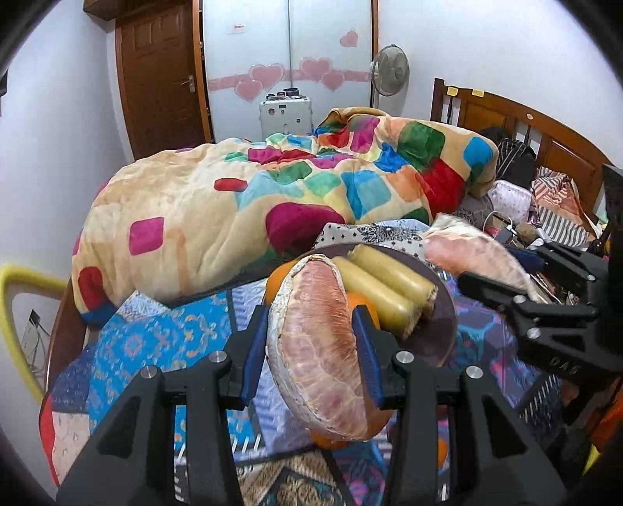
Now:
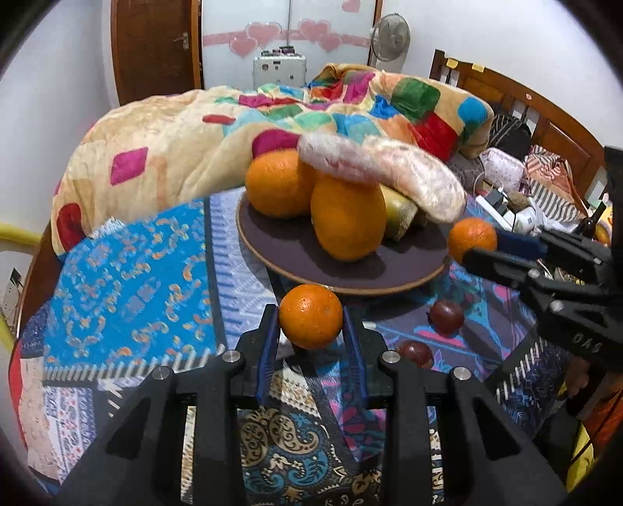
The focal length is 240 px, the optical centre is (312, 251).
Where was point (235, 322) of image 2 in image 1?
[268, 418]
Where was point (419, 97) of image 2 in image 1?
[425, 142]
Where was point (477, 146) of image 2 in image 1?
[485, 184]
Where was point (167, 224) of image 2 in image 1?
[195, 321]
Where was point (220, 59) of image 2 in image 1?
[227, 103]
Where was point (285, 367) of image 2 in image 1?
[309, 451]
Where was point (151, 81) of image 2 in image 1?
[161, 126]
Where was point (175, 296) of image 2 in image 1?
hidden
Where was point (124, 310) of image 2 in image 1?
hidden
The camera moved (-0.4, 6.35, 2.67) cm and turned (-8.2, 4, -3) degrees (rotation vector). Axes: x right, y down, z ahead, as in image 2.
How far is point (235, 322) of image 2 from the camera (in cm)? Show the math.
Same point in image 1: (268, 418)
Lens distortion: too large to triangulate
Depth ≈ 14.7 cm
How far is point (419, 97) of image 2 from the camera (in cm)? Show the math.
Same point in image 1: (425, 142)
Lens distortion: too large to triangulate
Depth ≈ 53.1 cm
